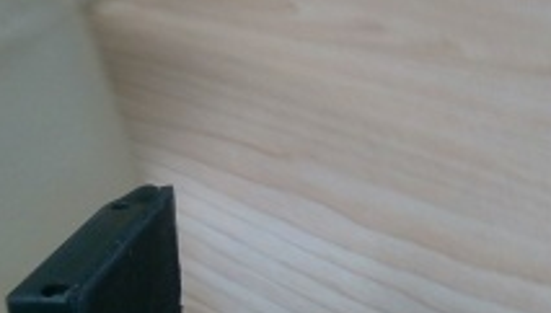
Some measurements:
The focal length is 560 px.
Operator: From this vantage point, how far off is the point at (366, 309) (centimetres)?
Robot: 18.1 centimetres
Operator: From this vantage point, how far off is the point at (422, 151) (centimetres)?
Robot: 22.5 centimetres
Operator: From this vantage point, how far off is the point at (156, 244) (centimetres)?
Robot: 9.2 centimetres
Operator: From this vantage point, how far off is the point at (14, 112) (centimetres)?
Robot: 15.7 centimetres
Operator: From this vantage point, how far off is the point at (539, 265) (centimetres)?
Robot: 18.5 centimetres
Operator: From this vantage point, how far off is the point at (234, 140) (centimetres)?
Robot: 24.0 centimetres
